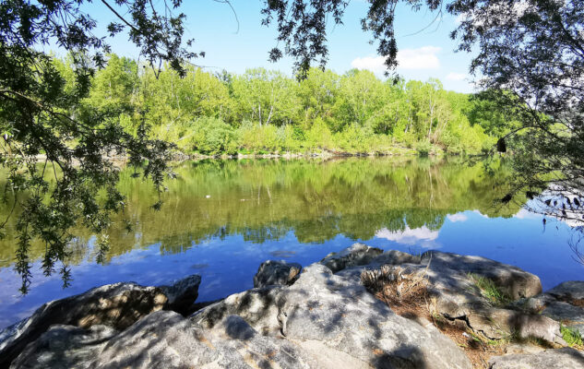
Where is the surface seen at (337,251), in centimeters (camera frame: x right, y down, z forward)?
(160, 237, 1126)

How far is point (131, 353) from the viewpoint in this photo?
3.01m

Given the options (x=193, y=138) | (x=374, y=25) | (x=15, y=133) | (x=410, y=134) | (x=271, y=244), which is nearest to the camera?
(x=15, y=133)

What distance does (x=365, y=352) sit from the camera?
349cm

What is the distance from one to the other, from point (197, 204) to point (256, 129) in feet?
151

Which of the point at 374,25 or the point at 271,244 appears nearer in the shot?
the point at 374,25

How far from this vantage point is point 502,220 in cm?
1508

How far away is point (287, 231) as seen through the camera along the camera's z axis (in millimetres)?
13594

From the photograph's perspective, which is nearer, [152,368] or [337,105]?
[152,368]

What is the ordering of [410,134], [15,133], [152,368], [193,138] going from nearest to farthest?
[152,368]
[15,133]
[193,138]
[410,134]

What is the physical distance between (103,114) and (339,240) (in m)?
9.17

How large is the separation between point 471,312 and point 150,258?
9.39 m

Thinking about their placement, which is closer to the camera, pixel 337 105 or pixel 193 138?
pixel 193 138

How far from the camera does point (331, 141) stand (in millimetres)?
68812

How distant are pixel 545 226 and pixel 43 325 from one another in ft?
57.8

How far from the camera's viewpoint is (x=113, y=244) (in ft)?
38.4

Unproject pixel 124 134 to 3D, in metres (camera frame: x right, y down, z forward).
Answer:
(-2.95, -0.88, 5.57)

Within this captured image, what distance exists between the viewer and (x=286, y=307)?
462 cm

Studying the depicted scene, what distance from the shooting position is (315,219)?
1548cm

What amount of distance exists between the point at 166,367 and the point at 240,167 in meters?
39.4

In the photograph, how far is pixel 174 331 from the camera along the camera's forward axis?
3.13 m

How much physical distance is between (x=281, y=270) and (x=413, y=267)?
129 inches

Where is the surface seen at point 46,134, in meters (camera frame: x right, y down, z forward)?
(-3.96, -0.81, 5.12)
